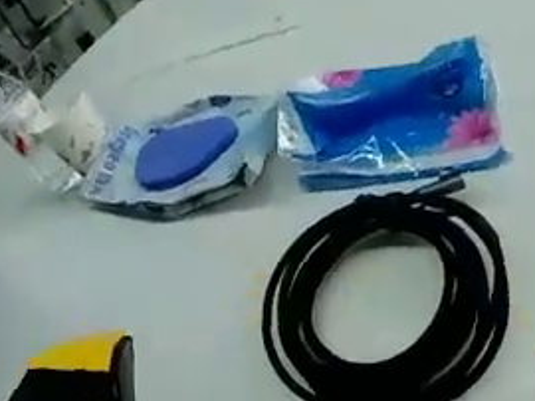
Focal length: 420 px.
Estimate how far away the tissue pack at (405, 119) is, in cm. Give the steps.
True size: about 14.1 cm
Edges: (278, 149), (496, 98)
Apparent size = sqrt((496 - 278)^2 + (149 - 98)^2) = 224 px
Distance from the camera = focal length * true size / apparent size = 420 * 14.1 / 224 = 26.4 cm
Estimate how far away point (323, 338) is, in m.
0.184
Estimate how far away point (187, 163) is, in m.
0.315
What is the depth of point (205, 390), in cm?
18.2
